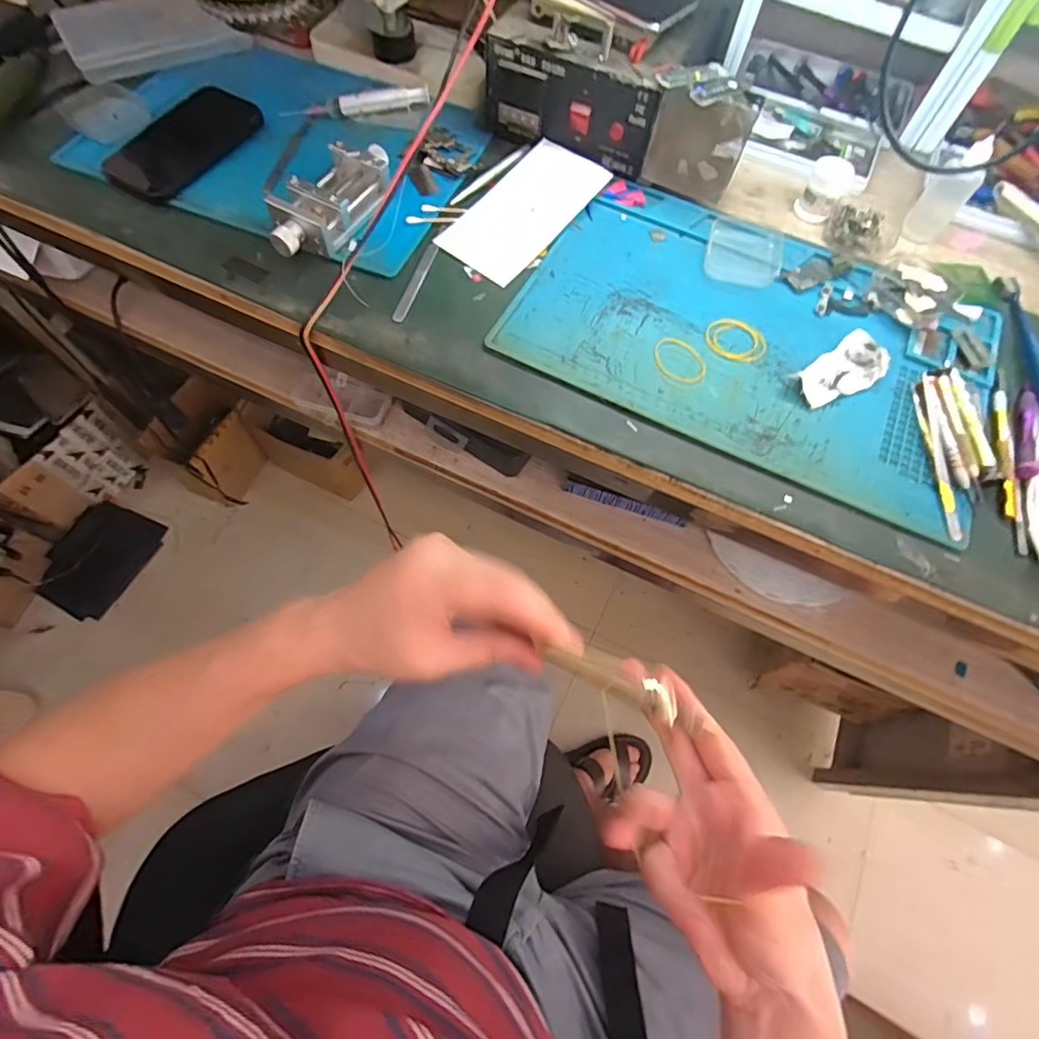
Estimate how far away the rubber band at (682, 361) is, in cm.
42.4
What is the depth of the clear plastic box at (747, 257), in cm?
47.0
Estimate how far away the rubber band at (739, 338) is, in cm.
43.5
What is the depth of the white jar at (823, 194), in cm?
50.1
